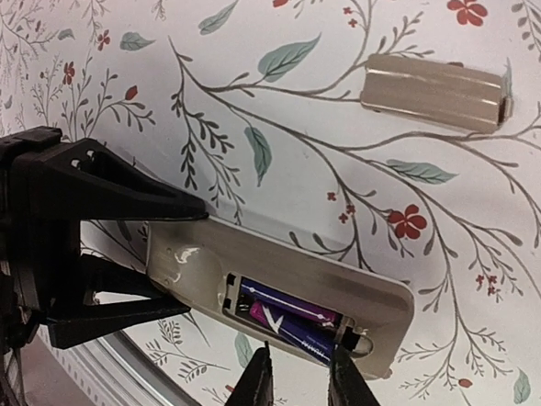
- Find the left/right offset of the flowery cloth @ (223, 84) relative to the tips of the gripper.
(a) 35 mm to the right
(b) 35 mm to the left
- b
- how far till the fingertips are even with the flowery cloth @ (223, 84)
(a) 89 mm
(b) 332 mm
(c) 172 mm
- a
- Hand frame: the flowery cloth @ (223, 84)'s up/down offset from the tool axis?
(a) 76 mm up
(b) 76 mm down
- a
